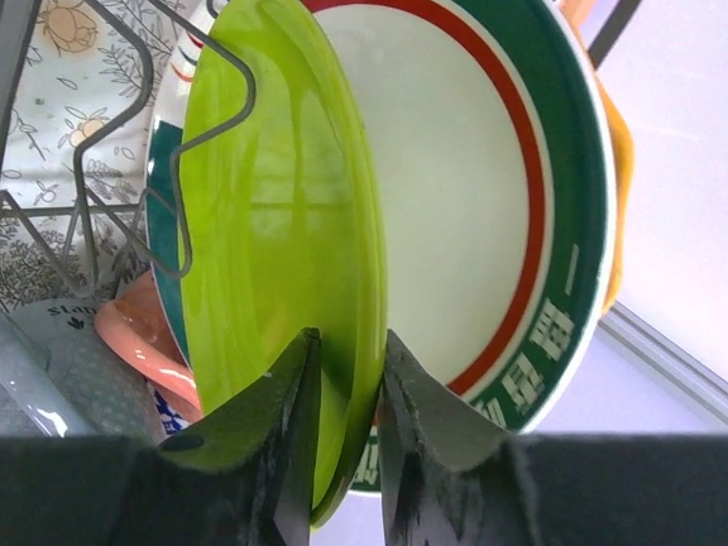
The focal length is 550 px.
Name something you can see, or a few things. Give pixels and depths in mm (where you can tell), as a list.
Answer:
- dish rack (12, 72)
- pink mug (130, 331): 237 mm
- yellow-orange plate (619, 161)

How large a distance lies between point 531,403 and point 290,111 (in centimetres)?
10.7

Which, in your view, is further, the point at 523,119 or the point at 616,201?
the point at 523,119

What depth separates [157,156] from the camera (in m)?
0.24

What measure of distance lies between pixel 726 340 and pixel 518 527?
0.60 meters

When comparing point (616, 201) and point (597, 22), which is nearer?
point (616, 201)

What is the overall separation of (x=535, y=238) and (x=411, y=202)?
0.04 meters

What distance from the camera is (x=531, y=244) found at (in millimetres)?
156

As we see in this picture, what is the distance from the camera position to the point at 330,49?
0.12 metres

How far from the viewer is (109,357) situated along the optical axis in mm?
235

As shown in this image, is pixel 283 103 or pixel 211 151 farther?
pixel 211 151

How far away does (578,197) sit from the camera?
13.9 centimetres

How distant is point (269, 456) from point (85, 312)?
218 millimetres

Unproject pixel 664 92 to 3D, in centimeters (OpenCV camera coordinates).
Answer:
(25.7, -15.4, 46.9)

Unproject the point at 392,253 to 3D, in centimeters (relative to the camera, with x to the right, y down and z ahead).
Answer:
(1.0, -0.7, 18.7)

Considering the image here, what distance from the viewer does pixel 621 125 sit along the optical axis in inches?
7.29

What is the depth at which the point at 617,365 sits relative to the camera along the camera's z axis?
1.913 feet

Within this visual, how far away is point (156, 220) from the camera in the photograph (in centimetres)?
24.6
